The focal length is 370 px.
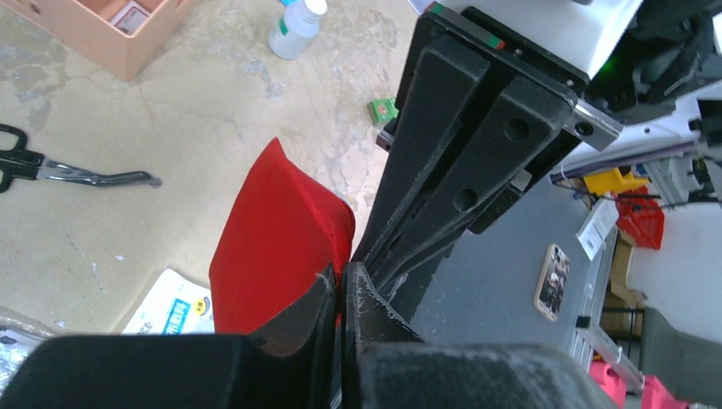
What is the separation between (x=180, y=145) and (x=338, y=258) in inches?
13.35

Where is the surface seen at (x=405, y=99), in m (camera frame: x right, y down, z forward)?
(0.015, -0.043, 0.144)

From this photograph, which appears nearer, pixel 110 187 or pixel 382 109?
pixel 110 187

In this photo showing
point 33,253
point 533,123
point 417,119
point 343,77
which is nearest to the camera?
point 533,123

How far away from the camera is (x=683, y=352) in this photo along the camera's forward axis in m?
2.03

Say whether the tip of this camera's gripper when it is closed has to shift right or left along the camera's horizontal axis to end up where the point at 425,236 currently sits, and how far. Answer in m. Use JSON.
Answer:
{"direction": "right", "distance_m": 0.031}

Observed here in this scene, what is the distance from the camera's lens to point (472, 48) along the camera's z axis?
11.8 cm

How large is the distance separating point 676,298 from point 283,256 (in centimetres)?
300.7

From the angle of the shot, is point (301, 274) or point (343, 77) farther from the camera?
point (343, 77)

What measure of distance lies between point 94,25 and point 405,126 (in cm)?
33.8

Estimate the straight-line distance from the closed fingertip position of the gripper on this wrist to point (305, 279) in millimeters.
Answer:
24

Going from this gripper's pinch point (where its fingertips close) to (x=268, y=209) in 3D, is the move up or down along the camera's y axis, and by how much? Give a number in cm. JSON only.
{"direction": "up", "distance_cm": 2.4}

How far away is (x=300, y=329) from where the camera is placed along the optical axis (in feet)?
0.27

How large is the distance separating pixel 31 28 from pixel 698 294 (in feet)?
10.30

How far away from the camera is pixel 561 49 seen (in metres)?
0.12

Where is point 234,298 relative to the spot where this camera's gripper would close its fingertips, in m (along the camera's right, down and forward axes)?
(-0.066, 0.026, 0.055)

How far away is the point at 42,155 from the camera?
1.112 feet

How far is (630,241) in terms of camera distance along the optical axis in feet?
8.78

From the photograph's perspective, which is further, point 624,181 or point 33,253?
point 624,181

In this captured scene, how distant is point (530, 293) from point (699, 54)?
1.954ft

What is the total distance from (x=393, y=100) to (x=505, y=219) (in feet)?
1.06

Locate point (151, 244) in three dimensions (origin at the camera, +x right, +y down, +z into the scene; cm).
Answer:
(-22.4, 3.8, 37.7)

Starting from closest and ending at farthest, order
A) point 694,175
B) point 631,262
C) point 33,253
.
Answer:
1. point 33,253
2. point 694,175
3. point 631,262

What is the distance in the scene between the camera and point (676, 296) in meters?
2.33

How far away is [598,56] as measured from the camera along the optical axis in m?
0.12

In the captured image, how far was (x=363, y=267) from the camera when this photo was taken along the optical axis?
144 mm

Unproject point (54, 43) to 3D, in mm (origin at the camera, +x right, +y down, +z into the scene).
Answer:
(-310, -163, 360)
